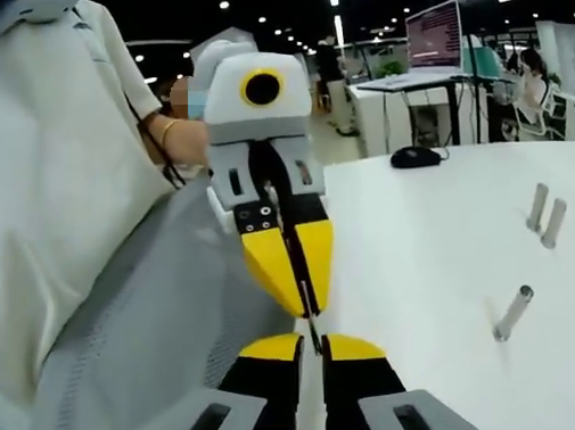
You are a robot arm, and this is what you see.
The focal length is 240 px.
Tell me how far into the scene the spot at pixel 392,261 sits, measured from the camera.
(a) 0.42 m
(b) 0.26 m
(b)
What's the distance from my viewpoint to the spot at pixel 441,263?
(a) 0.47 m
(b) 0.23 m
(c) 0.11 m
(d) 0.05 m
(b)
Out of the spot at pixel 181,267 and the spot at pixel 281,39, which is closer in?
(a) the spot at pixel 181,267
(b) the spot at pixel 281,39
(a)
